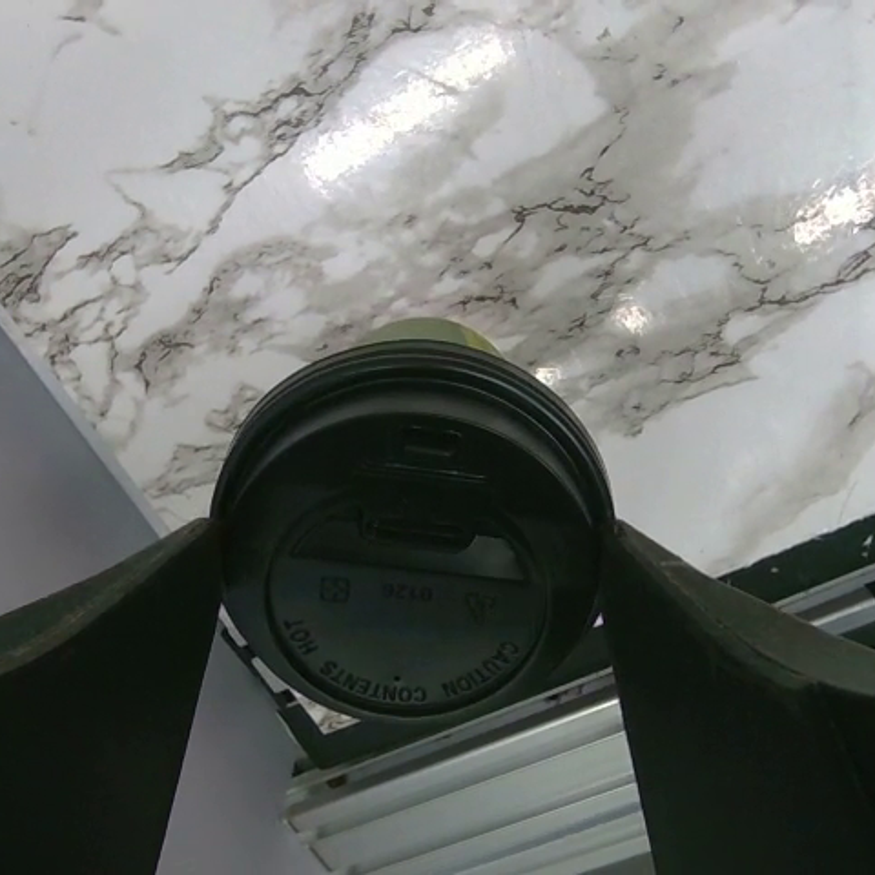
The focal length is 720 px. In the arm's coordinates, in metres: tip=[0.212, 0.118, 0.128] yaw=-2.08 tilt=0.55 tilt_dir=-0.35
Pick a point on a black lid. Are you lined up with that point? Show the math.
Black lid: at (412, 496)
Spot straight below the gripper: (410, 536)
Error right in the image ≈ 0.001 m
Error up in the image ≈ 0.011 m
Image right, in the arm's axes = (cos(yaw), sin(yaw)) = (cos(-2.08), sin(-2.08)) = (-0.487, -0.873)
Image up, in the arm's axes = (-sin(yaw), cos(yaw)) = (0.873, -0.487)
Move = error right * image right + error up * image up = 0.001 * (-0.487, -0.873) + 0.011 * (0.873, -0.487) = (0.009, -0.006) m
Target = tip + move = (0.212, 0.118) + (0.009, -0.006) = (0.221, 0.112) m
Distance to move = sqrt(0.009^2 + (-0.006)^2) = 0.011 m
Lined up (within 0.02 m)? 0.011 < 0.02, so yes
